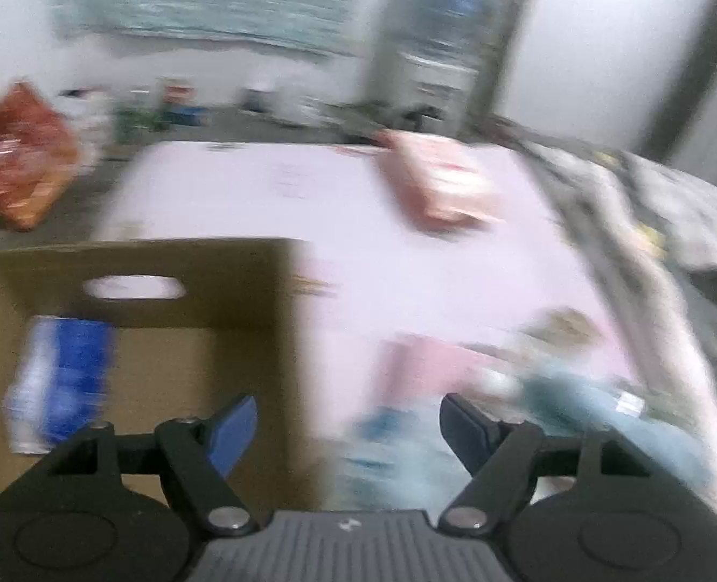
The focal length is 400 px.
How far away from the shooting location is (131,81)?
1292 millimetres

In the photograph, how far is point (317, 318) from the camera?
400 millimetres

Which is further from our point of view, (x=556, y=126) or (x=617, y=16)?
(x=556, y=126)

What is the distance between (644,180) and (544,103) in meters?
1.378

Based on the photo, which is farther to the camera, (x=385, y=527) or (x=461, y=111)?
(x=461, y=111)

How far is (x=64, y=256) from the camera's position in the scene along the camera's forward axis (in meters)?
0.254

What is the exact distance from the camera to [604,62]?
152.4cm

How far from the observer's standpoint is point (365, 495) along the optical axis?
0.214 meters

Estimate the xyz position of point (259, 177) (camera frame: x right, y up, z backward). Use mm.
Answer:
(-136, 157, -529)

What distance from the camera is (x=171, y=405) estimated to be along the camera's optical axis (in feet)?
0.997

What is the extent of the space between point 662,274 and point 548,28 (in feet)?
5.114

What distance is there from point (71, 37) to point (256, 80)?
0.839 m

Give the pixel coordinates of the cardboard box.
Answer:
(145, 285)

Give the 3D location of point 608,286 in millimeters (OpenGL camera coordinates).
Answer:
(355, 9, -491)

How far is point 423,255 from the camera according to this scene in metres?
0.480

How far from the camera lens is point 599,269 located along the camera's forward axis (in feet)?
1.672

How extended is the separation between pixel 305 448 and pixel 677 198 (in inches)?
30.58

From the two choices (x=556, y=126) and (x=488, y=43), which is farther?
(x=556, y=126)
